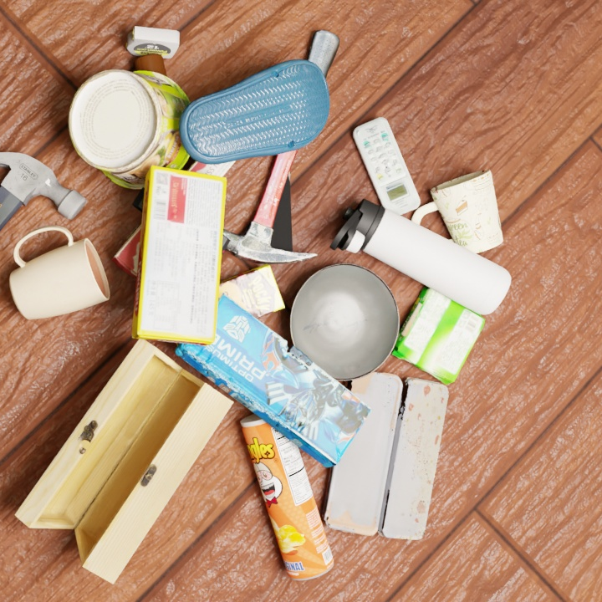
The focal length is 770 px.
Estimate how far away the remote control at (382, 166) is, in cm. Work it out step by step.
Edge pixels: (367, 121), (405, 213)
Real size across the line of sight ≈ 13.5 cm
Size in the image = √((405 - 367)² + (213 - 121)²) = 100 px
Depth = focal length · real size / size in the image = 770 · 13.5 / 100 = 104.0 cm
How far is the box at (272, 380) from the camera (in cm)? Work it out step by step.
Edge pixels: (183, 343), (340, 460)
Real size across the line of sight ≈ 24.0 cm
Size in the image = √((340 - 183)² + (460 - 343)²) = 196 px
Depth = focal length · real size / size in the image = 770 · 24.0 / 196 = 94.3 cm
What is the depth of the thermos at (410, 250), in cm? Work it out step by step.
Edge pixels: (343, 223), (506, 295)
Real size across the line of sight ≈ 23.2 cm
Size in the image = √((506 - 343)² + (295 - 223)²) = 178 px
Depth = focal length · real size / size in the image = 770 · 23.2 / 178 = 100.4 cm
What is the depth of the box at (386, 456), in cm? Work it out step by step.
Edge pixels: (396, 375), (368, 535)
Real size across the line of sight ≈ 21.9 cm
Size in the image = √((396 - 368)² + (535 - 375)²) = 162 px
Depth = focal length · real size / size in the image = 770 · 21.9 / 162 = 104.1 cm
